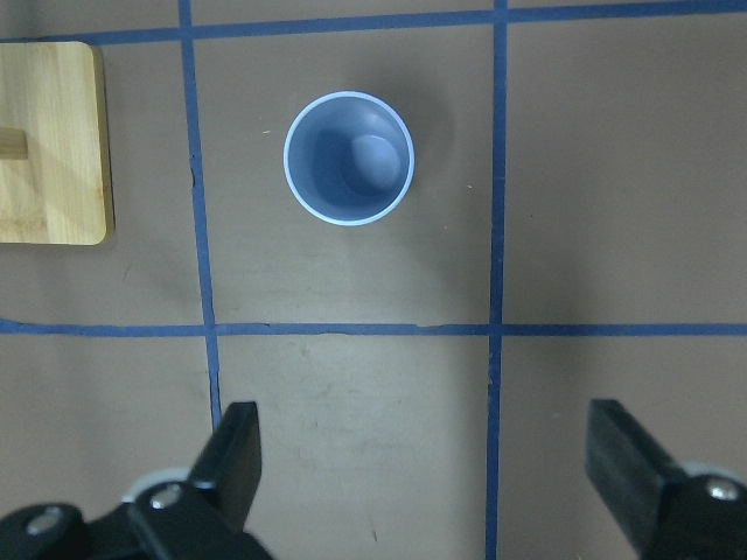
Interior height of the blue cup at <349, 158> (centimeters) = 9.7
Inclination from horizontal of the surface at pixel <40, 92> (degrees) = 1
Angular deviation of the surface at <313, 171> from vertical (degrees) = 6
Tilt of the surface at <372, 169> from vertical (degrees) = 89
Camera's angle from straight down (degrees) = 12
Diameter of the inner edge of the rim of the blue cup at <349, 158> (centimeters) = 7.4
